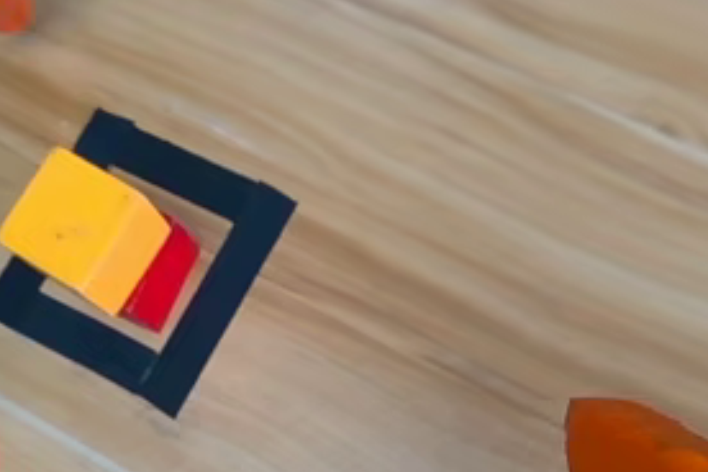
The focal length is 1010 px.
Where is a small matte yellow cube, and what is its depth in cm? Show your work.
Location: (78, 224)
Opposite edges: (26, 189), (146, 268)
Span in pixels = sqrt((146 - 26)^2 + (268 - 189)^2) = 144 px
Real span ≈ 5.0 cm
Depth = focal length * real span / span in pixels = 1010 * 5.0 / 144 = 35.1 cm
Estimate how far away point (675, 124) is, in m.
0.388
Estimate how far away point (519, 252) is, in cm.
39.2
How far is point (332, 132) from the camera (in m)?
0.416
